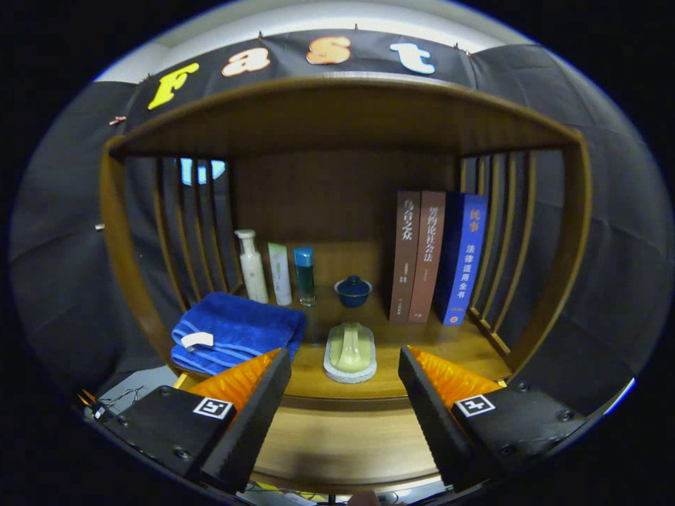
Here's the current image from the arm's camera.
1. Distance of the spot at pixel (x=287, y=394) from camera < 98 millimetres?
No.
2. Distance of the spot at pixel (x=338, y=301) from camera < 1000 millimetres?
Yes.
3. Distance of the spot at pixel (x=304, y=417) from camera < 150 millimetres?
No.
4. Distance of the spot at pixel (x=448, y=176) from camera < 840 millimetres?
Yes.
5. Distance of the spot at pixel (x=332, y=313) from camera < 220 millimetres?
No.
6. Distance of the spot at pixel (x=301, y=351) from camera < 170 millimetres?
No.
